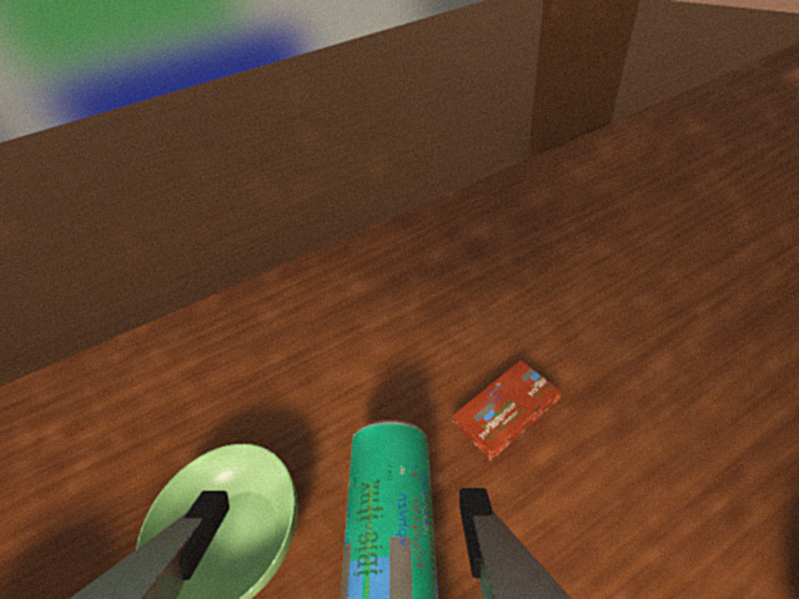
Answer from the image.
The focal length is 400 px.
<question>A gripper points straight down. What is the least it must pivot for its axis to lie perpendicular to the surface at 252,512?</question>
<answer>0°</answer>
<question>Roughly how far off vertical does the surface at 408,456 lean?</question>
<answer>54°</answer>
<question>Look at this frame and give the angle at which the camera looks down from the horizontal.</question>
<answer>45°</answer>
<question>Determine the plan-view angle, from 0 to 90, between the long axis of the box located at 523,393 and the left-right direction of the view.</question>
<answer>37°</answer>
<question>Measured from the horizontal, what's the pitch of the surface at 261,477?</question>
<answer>36°</answer>
